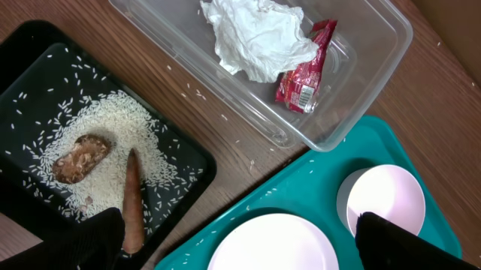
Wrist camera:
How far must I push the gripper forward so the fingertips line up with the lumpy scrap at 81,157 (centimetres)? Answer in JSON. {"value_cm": 17}
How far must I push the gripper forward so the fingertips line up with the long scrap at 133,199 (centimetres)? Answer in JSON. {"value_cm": 16}
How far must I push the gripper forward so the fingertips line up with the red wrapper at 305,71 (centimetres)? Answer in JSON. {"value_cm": 26}
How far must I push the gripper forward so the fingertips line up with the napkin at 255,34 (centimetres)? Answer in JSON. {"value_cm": 25}
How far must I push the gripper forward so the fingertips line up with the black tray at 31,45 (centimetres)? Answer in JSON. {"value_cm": 23}
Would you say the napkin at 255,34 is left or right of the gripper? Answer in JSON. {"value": "right"}
